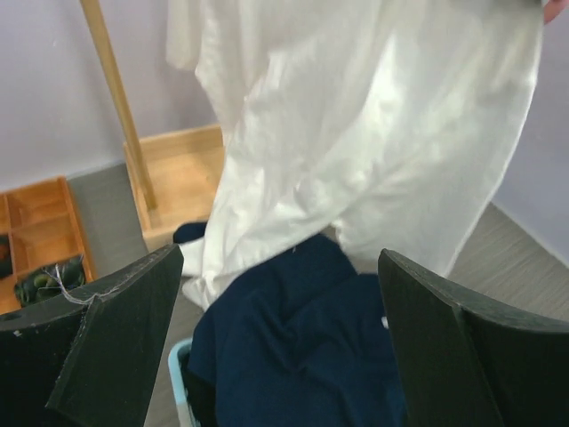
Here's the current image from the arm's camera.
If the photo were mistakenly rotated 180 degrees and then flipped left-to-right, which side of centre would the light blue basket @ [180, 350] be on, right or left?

left

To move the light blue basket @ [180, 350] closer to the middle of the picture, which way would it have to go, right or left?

right

